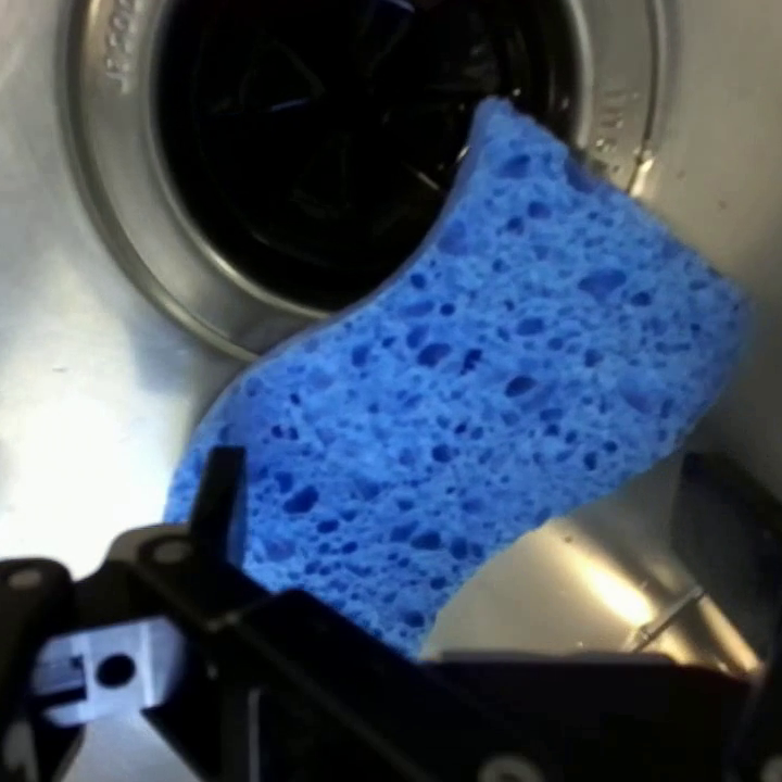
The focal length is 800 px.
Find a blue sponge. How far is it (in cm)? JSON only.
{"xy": [465, 408], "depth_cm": 15.6}
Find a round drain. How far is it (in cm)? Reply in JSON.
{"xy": [267, 115], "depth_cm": 18.7}
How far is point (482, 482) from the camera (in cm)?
16.2
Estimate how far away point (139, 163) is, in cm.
16.5
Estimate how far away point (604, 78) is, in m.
0.160
